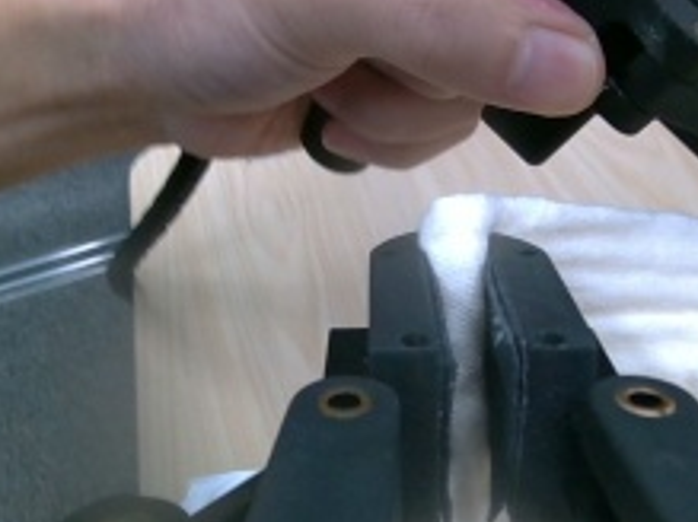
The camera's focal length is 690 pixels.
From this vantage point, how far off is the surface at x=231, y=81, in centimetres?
15.4 cm.

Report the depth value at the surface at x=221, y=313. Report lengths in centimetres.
30.0 cm.

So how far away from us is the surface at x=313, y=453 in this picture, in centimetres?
6.3 cm.

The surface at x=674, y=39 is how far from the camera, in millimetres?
117 mm.

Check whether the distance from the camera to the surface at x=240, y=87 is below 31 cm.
Yes.

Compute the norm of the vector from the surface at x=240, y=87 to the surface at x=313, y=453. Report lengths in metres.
0.110 m.

